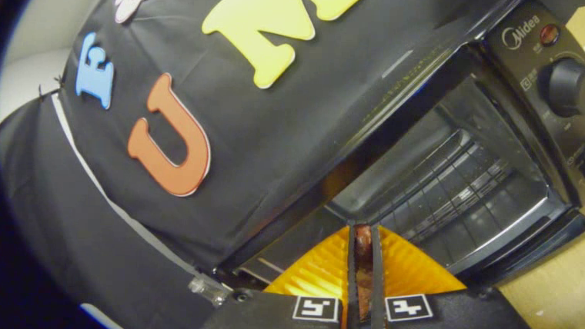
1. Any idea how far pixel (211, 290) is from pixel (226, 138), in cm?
39.3 cm or so.
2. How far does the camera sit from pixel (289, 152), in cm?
It's about 54.7 cm away.
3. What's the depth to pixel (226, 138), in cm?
Maybe 58.4 cm.
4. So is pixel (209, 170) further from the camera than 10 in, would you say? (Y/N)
Y
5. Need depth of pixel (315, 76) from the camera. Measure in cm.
It's about 48.3 cm away.
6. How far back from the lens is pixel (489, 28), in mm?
It's about 70 mm away.
